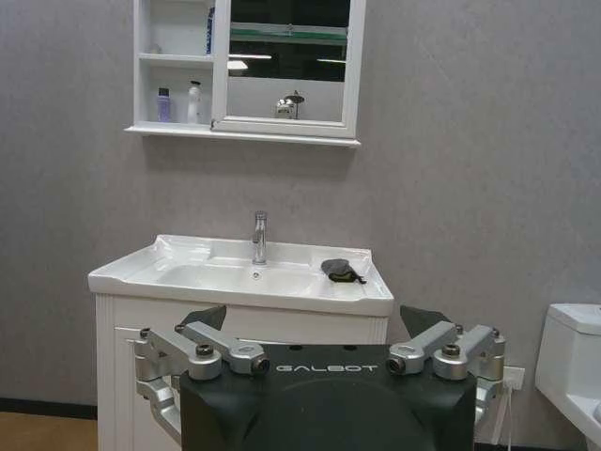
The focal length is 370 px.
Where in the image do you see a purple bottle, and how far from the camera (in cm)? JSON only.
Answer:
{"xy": [163, 104], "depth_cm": 123.0}

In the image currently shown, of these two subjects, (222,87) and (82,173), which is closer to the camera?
(222,87)

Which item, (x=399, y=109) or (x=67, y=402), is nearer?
(x=399, y=109)

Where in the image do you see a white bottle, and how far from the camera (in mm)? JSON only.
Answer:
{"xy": [195, 101], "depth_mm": 1214}

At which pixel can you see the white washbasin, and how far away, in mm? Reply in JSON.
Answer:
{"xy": [131, 272], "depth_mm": 1056}

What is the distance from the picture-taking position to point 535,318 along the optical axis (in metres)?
1.338

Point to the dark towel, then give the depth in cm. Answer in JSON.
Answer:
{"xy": [340, 269], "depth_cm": 116.4}

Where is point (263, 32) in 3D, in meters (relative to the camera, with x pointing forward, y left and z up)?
(1.153, 0.099, 0.625)

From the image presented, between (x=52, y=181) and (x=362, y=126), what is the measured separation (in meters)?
1.162

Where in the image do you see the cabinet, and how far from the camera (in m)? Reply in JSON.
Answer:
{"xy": [179, 130], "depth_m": 1.192}

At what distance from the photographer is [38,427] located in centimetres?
144.0

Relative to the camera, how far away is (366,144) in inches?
50.24

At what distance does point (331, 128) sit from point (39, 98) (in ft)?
3.486

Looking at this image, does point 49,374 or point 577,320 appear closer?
point 577,320

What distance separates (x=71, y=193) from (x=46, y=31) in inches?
22.39

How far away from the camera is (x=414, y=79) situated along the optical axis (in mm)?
1233

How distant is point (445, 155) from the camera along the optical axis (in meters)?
1.269

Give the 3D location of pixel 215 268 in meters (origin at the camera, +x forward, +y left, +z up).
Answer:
(1.248, 0.270, -0.135)

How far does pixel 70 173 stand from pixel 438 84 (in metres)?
1.356

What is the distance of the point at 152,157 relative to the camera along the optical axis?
132.2 centimetres

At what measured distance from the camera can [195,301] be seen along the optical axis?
0.912 metres

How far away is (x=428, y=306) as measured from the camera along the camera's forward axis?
1.358m
